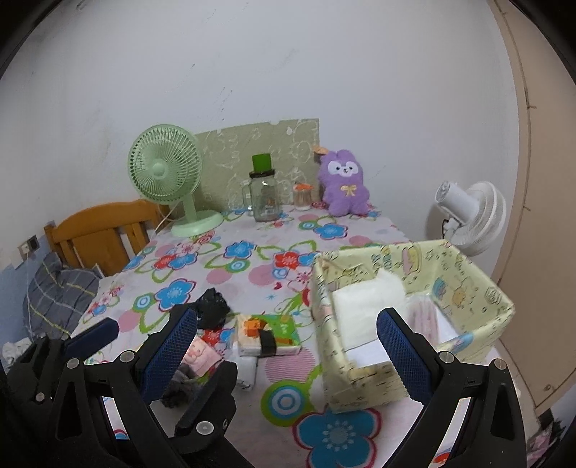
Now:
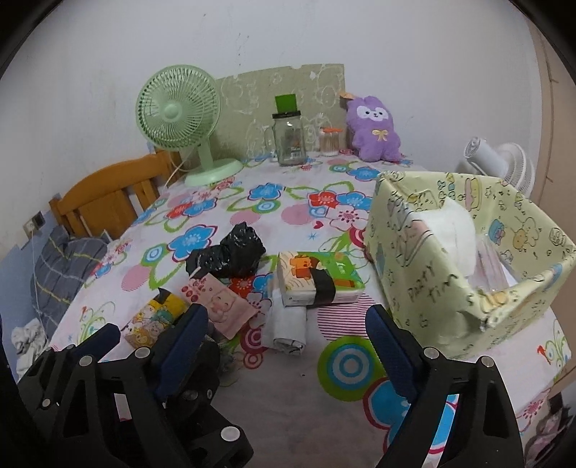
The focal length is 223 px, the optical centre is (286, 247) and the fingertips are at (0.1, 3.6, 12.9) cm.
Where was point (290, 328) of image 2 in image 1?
[243, 372]
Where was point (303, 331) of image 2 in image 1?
[253, 374]
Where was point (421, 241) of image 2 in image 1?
[324, 322]
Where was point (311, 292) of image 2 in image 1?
[257, 347]
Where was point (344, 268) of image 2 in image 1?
[286, 328]
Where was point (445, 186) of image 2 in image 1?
[380, 258]
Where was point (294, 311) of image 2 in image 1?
[247, 359]
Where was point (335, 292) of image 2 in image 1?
[276, 348]
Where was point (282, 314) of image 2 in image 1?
[237, 361]
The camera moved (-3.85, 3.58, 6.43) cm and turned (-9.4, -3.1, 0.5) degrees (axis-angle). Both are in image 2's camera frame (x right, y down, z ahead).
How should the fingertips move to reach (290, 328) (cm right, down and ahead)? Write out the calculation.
In image 1: (243, 372)
Lens distortion: too large to triangulate
Estimated depth ≈ 16.7 cm
Right of the camera ≈ 0.3 cm
Down from the camera ≈ 6.4 cm
Offset = (right, down, depth) - fingertips = (0.3, 6.4, 16.7) - (0.1, 3.6, 12.9) = (0.2, 2.8, 3.8) cm
Would closing now pinch that exact spot? no
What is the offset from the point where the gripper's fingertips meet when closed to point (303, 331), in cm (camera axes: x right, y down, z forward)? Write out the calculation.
In image 1: (253, 374)
Lens distortion: too large to triangulate
Estimated depth ≈ 17.1 cm
Right of the camera ≈ 1.4 cm
Down from the camera ≈ 6.8 cm
Offset = (right, down, depth) - fingertips = (1.4, 6.8, 17.1) - (0.1, 3.6, 12.9) = (1.3, 3.2, 4.2) cm
Would closing now pinch that exact spot? no
